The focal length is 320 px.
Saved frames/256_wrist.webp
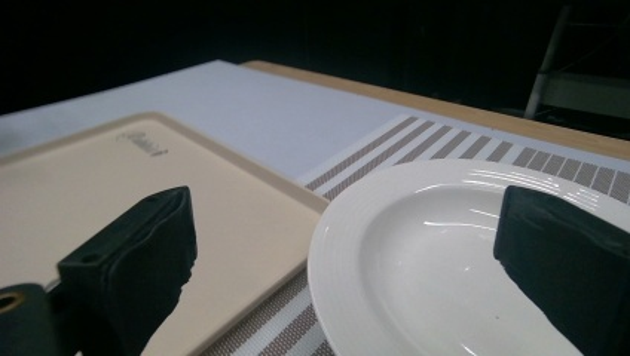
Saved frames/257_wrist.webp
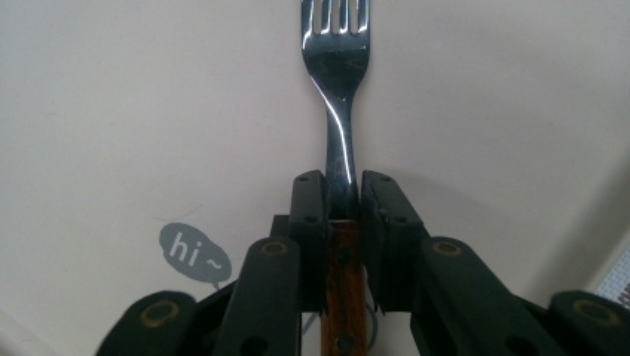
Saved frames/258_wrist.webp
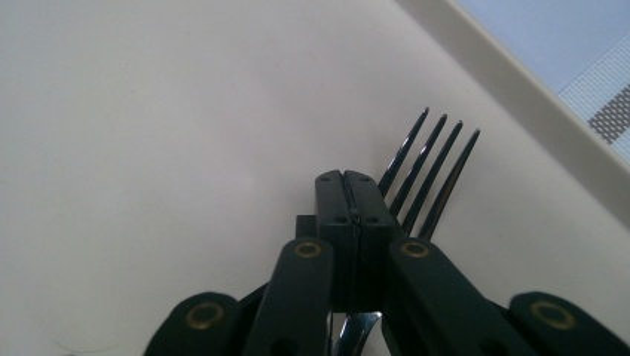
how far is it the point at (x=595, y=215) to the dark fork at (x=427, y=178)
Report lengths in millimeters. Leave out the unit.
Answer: 61
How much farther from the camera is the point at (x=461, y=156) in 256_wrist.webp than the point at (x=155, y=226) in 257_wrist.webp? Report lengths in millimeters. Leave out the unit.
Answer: 206
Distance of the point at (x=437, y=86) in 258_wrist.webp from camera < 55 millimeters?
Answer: no
